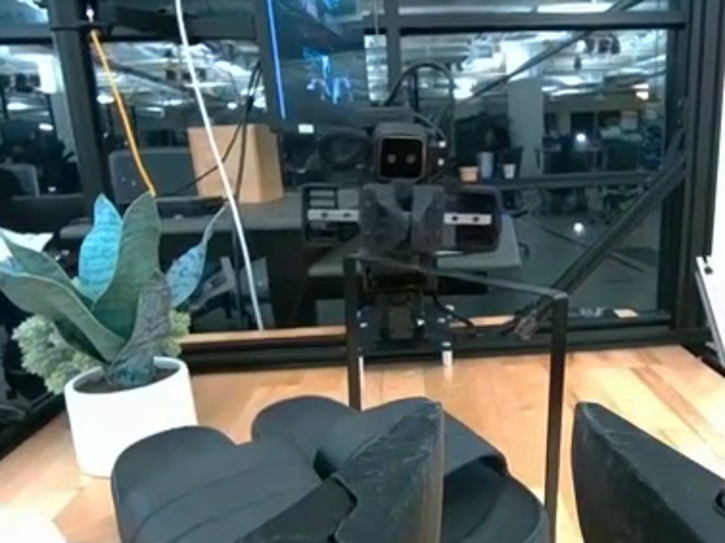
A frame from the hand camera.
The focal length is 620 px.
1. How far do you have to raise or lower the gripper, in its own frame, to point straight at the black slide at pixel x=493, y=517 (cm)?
15.2 centimeters down.
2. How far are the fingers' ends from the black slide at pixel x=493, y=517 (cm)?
23.1 centimeters.
